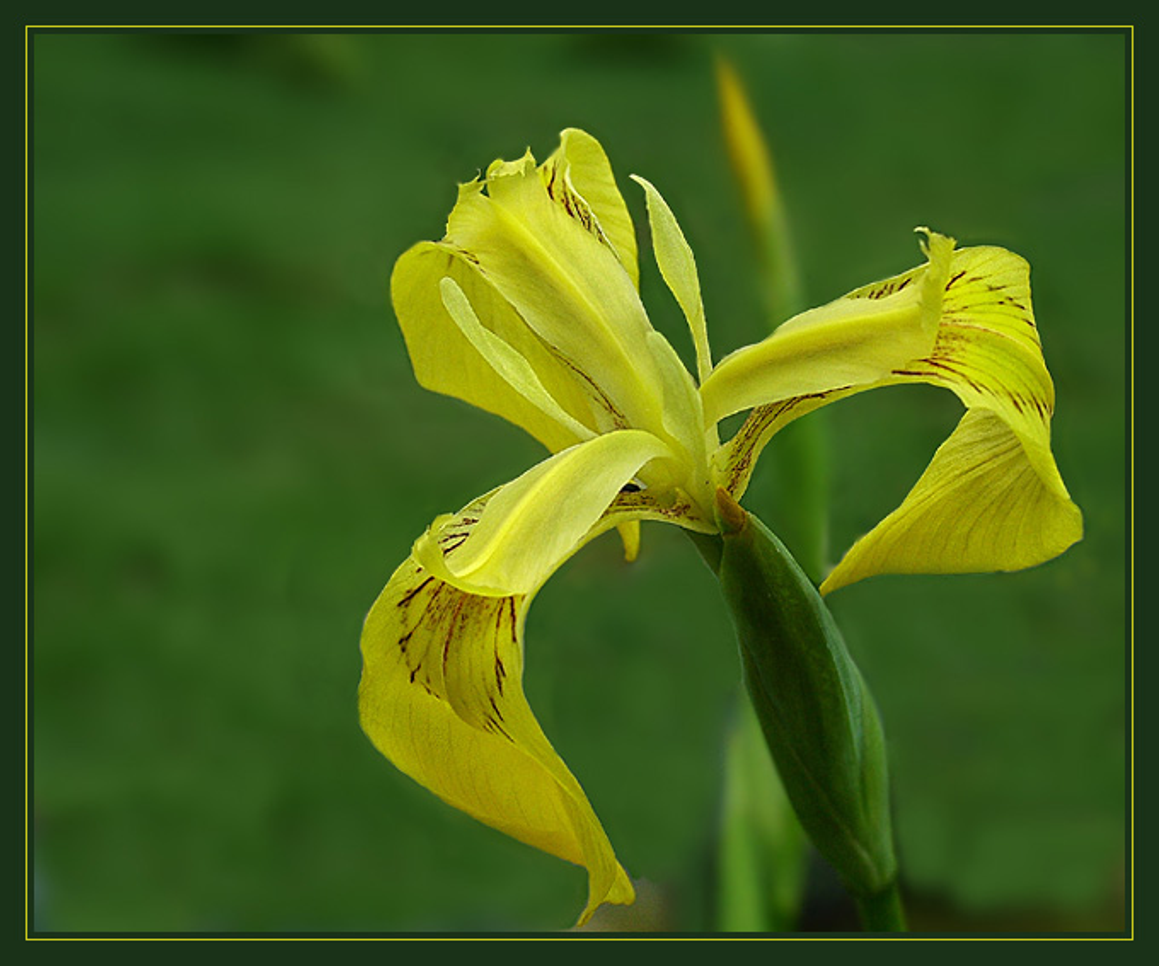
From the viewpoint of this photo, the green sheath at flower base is 19.6 centimeters away.
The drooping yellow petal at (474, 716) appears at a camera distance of 18.8 centimeters.
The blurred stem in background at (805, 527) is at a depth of 24.9 centimeters.
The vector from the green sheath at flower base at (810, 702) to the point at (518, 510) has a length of 3.9 centimeters.
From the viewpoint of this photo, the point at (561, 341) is 21.0 centimeters away.
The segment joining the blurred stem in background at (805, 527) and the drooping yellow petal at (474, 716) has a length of 7.6 centimeters.
